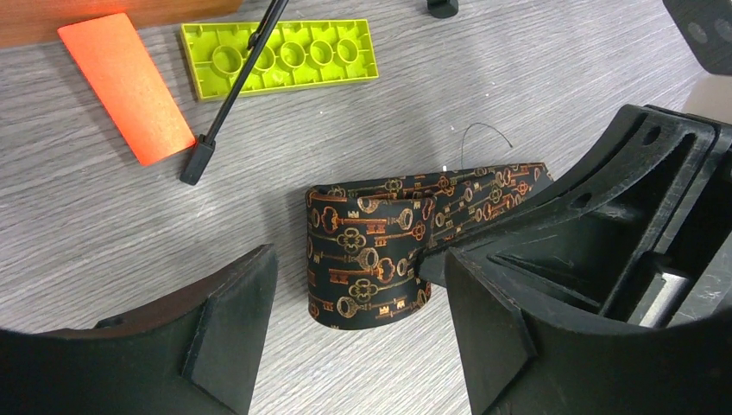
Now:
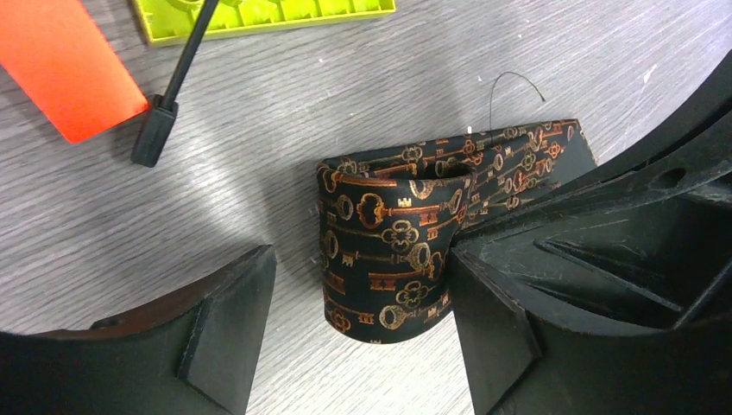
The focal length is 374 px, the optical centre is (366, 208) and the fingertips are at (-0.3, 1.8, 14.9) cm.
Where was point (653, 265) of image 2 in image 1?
[579, 272]
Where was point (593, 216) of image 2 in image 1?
[530, 232]
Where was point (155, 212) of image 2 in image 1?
[192, 219]
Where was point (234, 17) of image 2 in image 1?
[258, 82]
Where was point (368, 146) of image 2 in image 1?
[357, 178]
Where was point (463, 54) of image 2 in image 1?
[437, 108]
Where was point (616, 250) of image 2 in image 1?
[551, 261]
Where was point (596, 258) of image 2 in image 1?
[536, 267]
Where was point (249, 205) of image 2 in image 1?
[262, 219]
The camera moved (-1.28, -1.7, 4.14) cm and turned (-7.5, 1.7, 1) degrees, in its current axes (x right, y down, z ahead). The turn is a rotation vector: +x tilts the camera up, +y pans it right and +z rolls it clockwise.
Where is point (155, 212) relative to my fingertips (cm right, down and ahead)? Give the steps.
In image 1: (192, 219)
Lens distortion: small
Without the rotation = (192, 219) rotated by (7.5, -1.7, -1) degrees = (177, 173)
Disparity in y = 173 - 212 = -39 px
Pixels from centre = 173 - 208 = -35 px
Depth = (focal length * move down - pixels from centre * move ahead) / disparity = (374 * (-1.7) - (-35) * 4.14) / (-39) = (-635.8 - (-144.9)) / (-39) = -490.9 / (-39) = 12.6 cm
Right of the camera = (x - centre x) * depth / focal length = (155 - 366) * 12.6 / 374 = -7.1 cm
Down from the camera = (y - centre y) * depth / focal length = (212 - 208) * 12.6 / 374 = 0.1 cm
Offset = (right, down, depth) - fingertips = (-7.1, 0.1, 12.6) - (-0.3, 1.8, 14.9) = (-6.8, -1.7, -2.3) cm
Between the fingers? no
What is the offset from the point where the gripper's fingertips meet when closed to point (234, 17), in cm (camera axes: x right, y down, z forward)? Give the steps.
In image 1: (258, 82)
Lens distortion: small
Without the rotation = (258, 82) rotated by (7.5, -1.7, -1) degrees = (237, 25)
Disparity in y = 25 - 17 = 8 px, too small to triangulate
Depth by eye: about 13.0 cm
Right of the camera = (x - centre x) * depth / focal length = (234 - 366) * 13.0 / 374 = -4.6 cm
Down from the camera = (y - centre y) * depth / focal length = (17 - 208) * 13.0 / 374 = -6.6 cm
Offset = (right, down, depth) - fingertips = (-4.6, -6.6, 13.0) - (-0.3, 1.8, 14.9) = (-4.3, -8.4, -1.9) cm
Between the fingers? no
